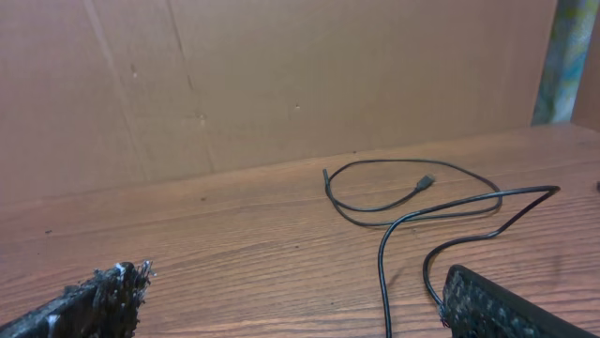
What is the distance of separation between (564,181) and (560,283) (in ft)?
0.683

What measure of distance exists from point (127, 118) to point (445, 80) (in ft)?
2.029

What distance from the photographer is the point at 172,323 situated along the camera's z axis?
1.019ft

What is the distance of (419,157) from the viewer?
0.559m

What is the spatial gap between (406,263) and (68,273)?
17.31 inches

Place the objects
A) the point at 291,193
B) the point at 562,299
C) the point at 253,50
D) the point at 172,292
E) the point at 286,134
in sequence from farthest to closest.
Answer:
1. the point at 286,134
2. the point at 253,50
3. the point at 291,193
4. the point at 172,292
5. the point at 562,299

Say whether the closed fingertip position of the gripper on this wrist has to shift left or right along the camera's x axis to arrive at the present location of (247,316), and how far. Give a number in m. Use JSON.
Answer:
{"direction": "left", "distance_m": 0.049}

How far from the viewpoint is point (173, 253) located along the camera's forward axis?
16.30 inches

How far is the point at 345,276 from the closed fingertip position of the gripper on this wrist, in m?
0.256

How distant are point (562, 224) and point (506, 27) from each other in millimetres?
372

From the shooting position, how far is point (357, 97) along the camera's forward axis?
583 millimetres

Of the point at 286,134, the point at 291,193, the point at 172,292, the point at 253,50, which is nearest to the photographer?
the point at 172,292

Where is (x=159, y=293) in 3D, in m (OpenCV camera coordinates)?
(-0.160, 0.146, 0.351)

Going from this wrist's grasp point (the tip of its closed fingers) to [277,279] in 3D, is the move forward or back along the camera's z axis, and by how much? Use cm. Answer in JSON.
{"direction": "forward", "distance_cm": 24.9}

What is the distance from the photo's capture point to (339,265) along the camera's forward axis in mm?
348

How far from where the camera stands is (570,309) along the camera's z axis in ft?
0.849

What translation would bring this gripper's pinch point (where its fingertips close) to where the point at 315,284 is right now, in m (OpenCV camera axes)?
(0.020, 0.091, 0.233)

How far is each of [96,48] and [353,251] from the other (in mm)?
562

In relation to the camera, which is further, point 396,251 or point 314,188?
point 314,188

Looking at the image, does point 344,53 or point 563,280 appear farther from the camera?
point 344,53

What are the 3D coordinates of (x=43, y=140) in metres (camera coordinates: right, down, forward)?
(-0.514, -0.055, 0.610)

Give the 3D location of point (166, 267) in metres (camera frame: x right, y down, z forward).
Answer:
(-0.170, 0.129, 0.392)

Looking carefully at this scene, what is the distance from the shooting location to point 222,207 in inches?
19.94

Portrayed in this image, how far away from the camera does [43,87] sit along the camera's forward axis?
56.9cm

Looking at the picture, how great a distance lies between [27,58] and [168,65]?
0.253m

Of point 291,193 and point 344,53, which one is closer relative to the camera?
point 291,193

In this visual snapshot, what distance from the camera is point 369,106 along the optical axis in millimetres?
591
